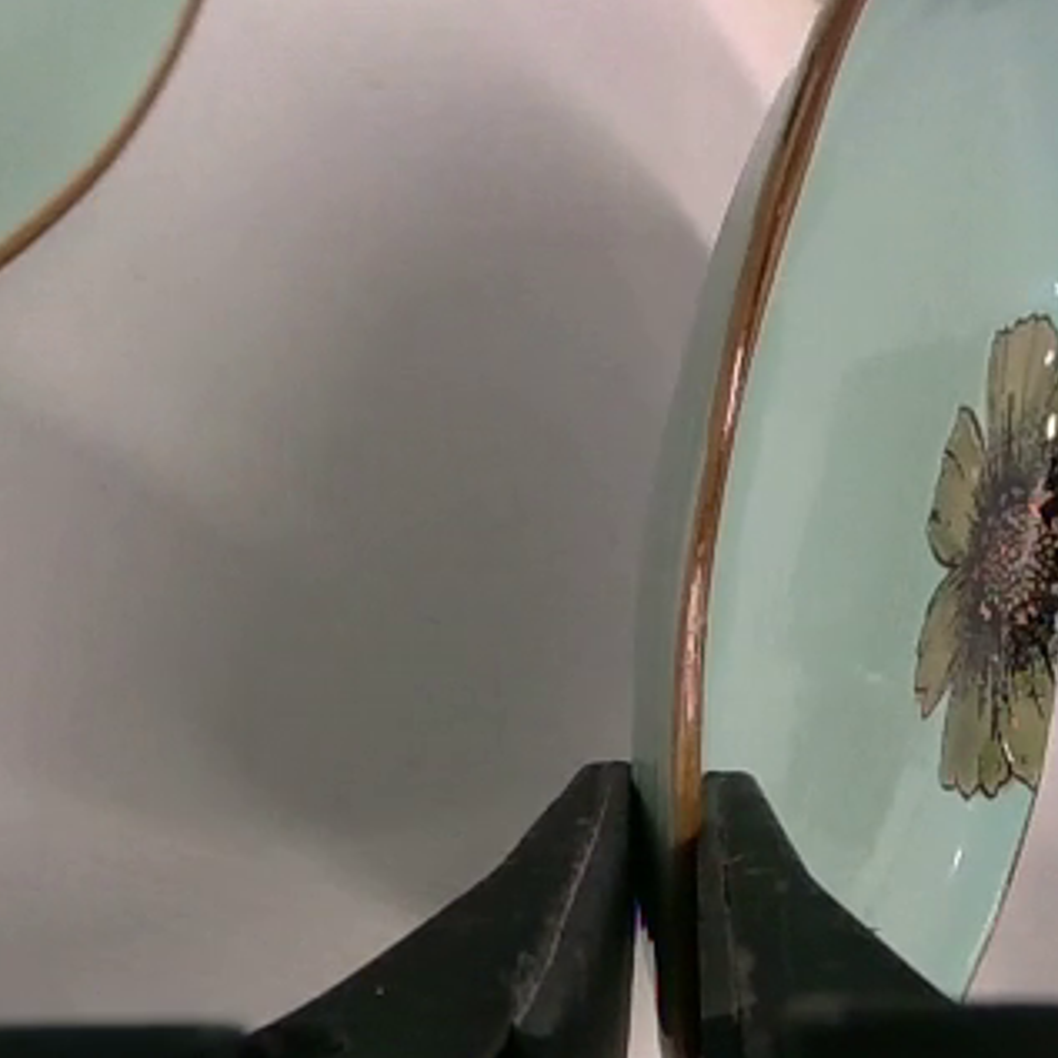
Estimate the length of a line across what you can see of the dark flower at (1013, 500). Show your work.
True size ≈ 9.2 cm
Endpoints: (964, 796), (1044, 318)
Size in pixels = sqrt((1044 - 964)^2 + (796 - 318)^2) = 485 px
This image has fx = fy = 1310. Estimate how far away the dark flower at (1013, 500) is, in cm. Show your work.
Distance from the camera = focal length * true size / size in pixels = 1310 * 9.2 / 485 = 24.8 cm
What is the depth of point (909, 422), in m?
0.207
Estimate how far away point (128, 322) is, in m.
0.187
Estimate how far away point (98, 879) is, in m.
0.188
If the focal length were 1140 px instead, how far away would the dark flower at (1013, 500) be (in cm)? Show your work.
Distance from the camera = focal length * true size / size in pixels = 1140 * 9.2 / 485 = 21.6 cm
